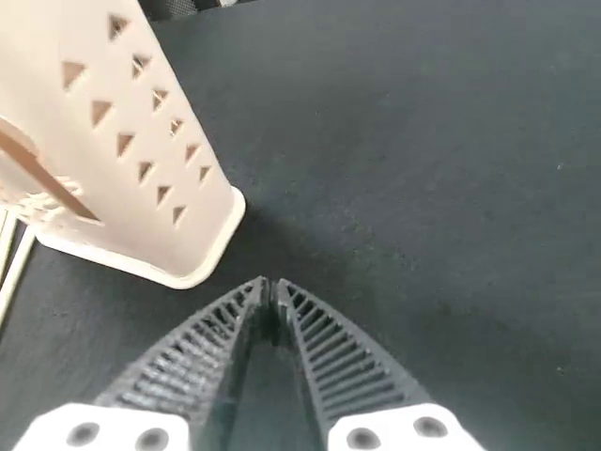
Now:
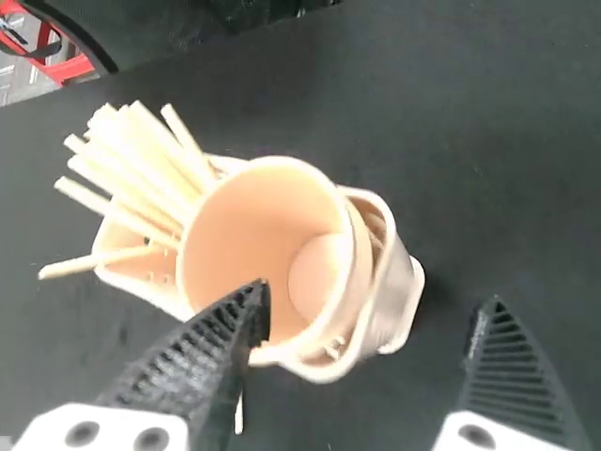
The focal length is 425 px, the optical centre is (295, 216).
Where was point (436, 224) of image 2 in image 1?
[254, 157]
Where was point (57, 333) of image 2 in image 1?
out of view
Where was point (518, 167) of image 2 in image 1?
[342, 101]
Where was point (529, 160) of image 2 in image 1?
[352, 94]
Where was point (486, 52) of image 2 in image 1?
[322, 19]
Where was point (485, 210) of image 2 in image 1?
[305, 140]
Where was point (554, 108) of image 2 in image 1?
[378, 53]
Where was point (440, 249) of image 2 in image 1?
[254, 180]
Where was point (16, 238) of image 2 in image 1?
out of view
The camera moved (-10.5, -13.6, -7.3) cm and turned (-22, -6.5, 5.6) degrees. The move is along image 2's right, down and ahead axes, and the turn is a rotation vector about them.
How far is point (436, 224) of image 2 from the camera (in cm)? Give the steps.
Same point in image 1: (254, 157)
Lens distortion: small
Without the rotation = (254, 157) rotated by (22, 6.5, -5.6) degrees = (285, -25)
Disparity in y = -25 - 224 = -249 px
Pixels from centre = -25 - 216 = -241 px
Depth = (focal length · move down - pixels from centre · move ahead) / disparity = (425 · (-13.6) - (-241) · (-7.3)) / (-249) = (-5780 - 1759.3) / (-249) = -7539.3 / (-249) = 30.3 cm
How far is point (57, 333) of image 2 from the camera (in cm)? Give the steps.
Same point in image 1: out of view, so can't triangulate
Depth ≈ 43.7 cm
